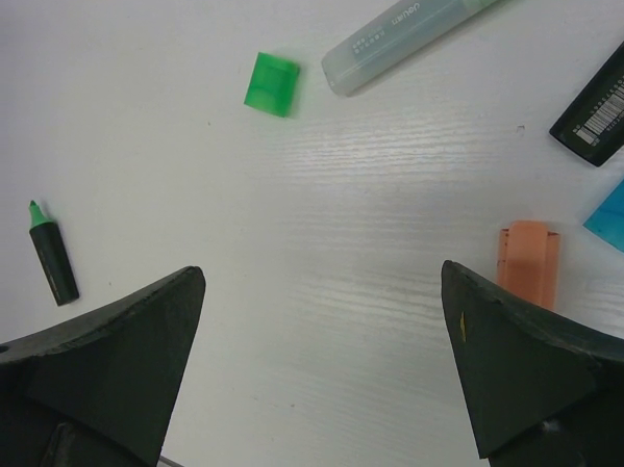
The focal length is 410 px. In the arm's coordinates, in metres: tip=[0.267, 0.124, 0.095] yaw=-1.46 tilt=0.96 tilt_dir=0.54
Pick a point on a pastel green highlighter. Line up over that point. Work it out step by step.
Pastel green highlighter: at (417, 15)
Going straight down, the gripper lands at: (398, 253)
Error right in the image ≈ 0.018 m
Error up in the image ≈ 0.108 m
Image right, in the arm's axes = (cos(yaw), sin(yaw)) = (cos(-1.46), sin(-1.46)) = (0.111, -0.994)
Image up, in the arm's axes = (-sin(yaw), cos(yaw)) = (0.994, 0.111)
Move = error right × image right + error up × image up = 0.018 × (0.111, -0.994) + 0.108 × (0.994, 0.111) = (0.109, -0.006) m
New position = tip + move = (0.267, 0.124) + (0.109, -0.006) = (0.376, 0.118) m
Length of the move = √(0.109² + (-0.006)²) = 0.109 m
Lined up before the move (within 0.02 m)? 0.109 ≥ 0.02, so no
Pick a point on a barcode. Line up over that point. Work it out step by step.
Barcode: at (618, 95)
Going straight down, the gripper lands at: (398, 253)
Error right in the image ≈ 0.093 m
Error up in the image ≈ 0.063 m
Image right, in the arm's axes = (cos(yaw), sin(yaw)) = (cos(-1.46), sin(-1.46)) = (0.111, -0.994)
Image up, in the arm's axes = (-sin(yaw), cos(yaw)) = (0.994, 0.111)
Move = error right × image right + error up × image up = 0.093 × (0.111, -0.994) + 0.063 × (0.994, 0.111) = (0.073, -0.085) m
New position = tip + move = (0.267, 0.124) + (0.073, -0.085) = (0.340, 0.039) m
Length of the move = √(0.073² + (-0.085)²) = 0.112 m
Lined up before the move (within 0.02 m)? 0.112 ≥ 0.02, so no
